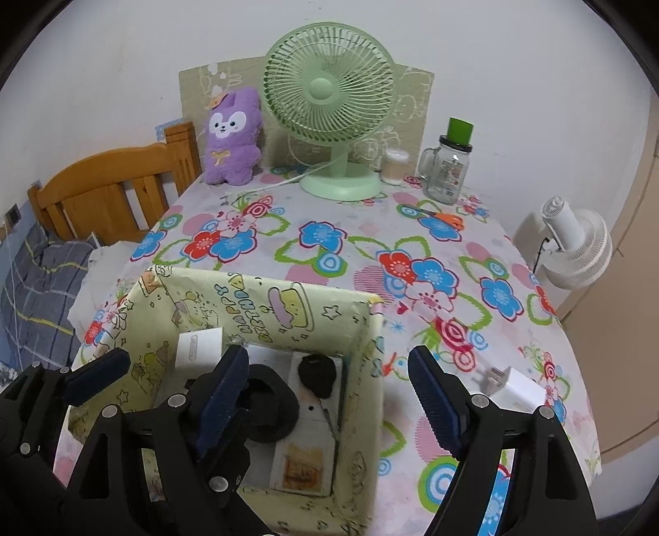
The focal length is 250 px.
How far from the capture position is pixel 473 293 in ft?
1.02

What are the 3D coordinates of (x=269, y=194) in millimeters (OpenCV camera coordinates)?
(-112, -172, 467)

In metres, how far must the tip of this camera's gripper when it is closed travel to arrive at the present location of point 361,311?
0.06

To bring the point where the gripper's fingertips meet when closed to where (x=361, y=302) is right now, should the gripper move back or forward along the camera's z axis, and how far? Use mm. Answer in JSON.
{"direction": "forward", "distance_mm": 46}

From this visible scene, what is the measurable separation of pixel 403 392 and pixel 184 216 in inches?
17.78

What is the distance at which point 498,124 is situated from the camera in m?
0.45

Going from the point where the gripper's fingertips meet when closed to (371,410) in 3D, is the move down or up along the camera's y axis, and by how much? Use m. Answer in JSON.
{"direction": "down", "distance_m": 0.031}

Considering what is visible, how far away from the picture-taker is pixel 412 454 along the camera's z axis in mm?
176

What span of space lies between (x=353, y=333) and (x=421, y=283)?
16.6 cm

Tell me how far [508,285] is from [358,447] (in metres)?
0.36

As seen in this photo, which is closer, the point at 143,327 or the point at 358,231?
the point at 143,327

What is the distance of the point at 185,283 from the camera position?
0.606 feet

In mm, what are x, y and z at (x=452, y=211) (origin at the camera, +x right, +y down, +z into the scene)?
(260, -148, 470)

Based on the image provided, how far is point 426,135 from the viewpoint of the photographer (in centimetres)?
50.8

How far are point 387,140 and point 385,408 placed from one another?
1.852 feet

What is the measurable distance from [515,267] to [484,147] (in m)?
0.37

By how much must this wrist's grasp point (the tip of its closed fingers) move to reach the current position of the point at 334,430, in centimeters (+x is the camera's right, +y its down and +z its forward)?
(0.4, 7.4, 3.8)

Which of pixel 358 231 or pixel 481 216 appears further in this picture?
pixel 481 216

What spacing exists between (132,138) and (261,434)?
780 millimetres

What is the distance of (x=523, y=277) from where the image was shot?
1.128 ft

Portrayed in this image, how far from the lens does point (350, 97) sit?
292 millimetres

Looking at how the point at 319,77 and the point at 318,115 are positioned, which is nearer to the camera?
the point at 319,77

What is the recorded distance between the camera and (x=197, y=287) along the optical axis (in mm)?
185

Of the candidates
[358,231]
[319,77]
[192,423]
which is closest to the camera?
[192,423]

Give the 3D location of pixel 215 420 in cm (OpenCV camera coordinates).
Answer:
(-3.8, 4.7, 7.2)

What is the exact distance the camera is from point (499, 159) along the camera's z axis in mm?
521

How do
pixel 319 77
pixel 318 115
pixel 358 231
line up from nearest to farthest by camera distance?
1. pixel 319 77
2. pixel 318 115
3. pixel 358 231
